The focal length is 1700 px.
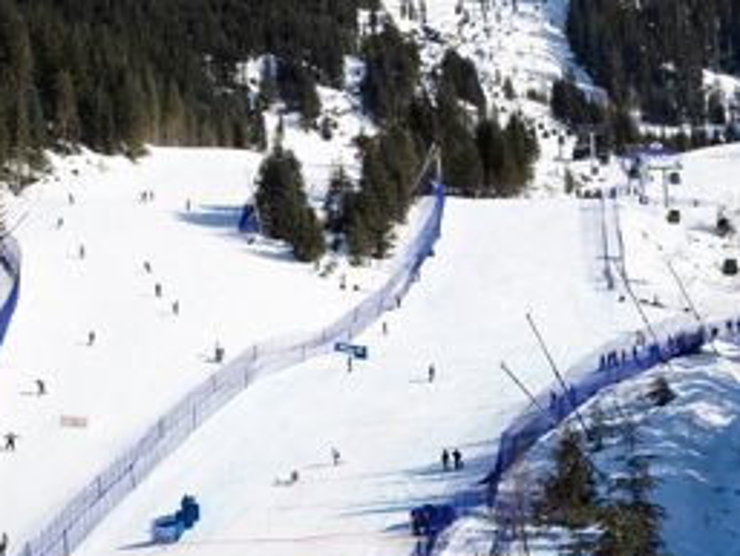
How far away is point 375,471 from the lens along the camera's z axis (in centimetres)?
4367

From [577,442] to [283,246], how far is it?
3654 cm

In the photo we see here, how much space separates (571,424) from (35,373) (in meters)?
19.1

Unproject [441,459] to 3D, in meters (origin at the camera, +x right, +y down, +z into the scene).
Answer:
(1.84, 4.62, 43.57)

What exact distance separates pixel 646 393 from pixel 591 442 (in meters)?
5.27

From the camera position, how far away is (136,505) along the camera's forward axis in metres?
42.2

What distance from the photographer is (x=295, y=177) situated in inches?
3047

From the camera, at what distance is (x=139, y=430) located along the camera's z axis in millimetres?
49183

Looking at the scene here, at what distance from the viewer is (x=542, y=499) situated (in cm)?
3871

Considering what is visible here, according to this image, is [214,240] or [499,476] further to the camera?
[214,240]

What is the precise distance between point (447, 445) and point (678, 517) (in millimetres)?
7980

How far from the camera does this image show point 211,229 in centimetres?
7703

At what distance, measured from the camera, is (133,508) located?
42.0m

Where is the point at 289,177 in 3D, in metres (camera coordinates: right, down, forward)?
(-3.67, -4.60, 77.38)

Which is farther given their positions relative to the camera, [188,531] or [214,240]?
[214,240]

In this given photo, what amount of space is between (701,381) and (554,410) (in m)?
5.71

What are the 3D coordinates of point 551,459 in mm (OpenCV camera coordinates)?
(4425, 4416, 41625)

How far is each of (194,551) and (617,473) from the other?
34.4 feet

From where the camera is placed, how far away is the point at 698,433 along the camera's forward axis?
45.3m

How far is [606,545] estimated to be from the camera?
31182 millimetres
